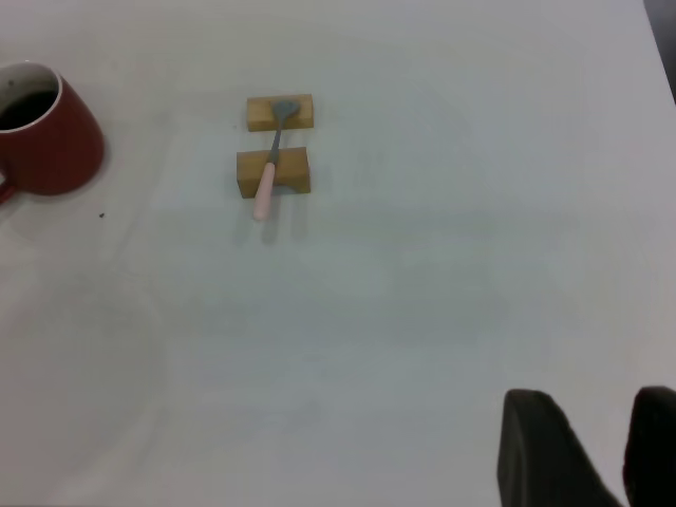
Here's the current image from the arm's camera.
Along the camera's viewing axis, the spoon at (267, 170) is 53.9 cm out.
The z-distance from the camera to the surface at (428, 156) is 57.6 cm.
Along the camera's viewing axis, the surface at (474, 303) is 50.5 cm out.
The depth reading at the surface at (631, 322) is 49.3 cm.
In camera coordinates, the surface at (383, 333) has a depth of 49.6 cm.
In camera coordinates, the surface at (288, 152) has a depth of 55.4 cm.
